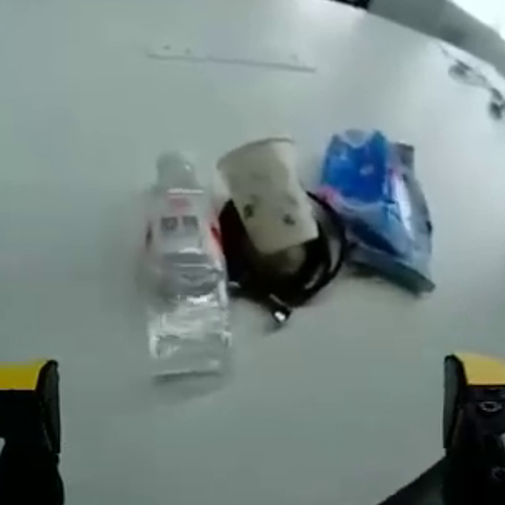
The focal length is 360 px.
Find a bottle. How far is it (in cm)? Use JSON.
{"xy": [190, 335], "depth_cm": 24.0}
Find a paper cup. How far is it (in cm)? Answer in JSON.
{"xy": [267, 194], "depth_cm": 26.0}
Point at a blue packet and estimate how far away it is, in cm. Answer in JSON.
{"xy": [370, 185], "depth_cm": 34.1}
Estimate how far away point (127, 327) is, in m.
0.231
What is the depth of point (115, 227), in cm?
28.1
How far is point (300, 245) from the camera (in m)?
0.299
